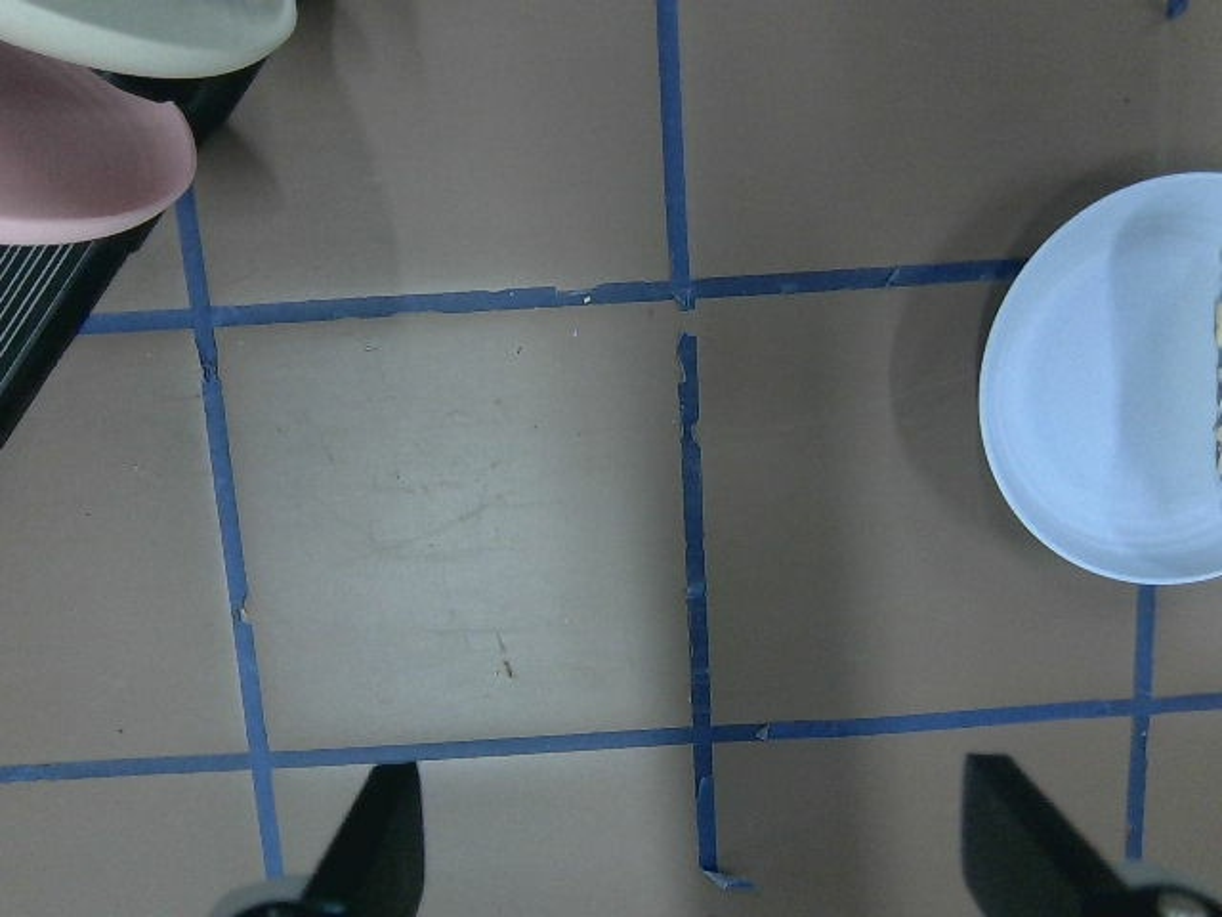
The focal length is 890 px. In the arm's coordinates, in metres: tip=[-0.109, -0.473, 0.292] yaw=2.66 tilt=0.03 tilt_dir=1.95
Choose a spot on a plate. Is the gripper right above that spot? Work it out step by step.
Plate: at (1100, 354)
Where the gripper would land: (632, 497)
Offset right in the picture ≈ 0.239 m
Offset up in the picture ≈ 0.069 m
Picture right, in the arm's axes = (cos(yaw), sin(yaw)) = (cos(2.66), sin(2.66)) = (-0.886, 0.463)
Picture up, in the arm's axes = (-sin(yaw), cos(yaw)) = (-0.463, -0.886)
Move = offset right × picture right + offset up × picture up = 0.239 × (-0.886, 0.463) + 0.069 × (-0.463, -0.886) = (-0.244, 0.050) m
New position = tip + move = (-0.109, -0.473) + (-0.244, 0.050) = (-0.353, -0.423) m
Distance to move = √((-0.244)² + 0.050²) = 0.249 m
Lined up (within 0.02 m)? 0.249 ≥ 0.02, so no
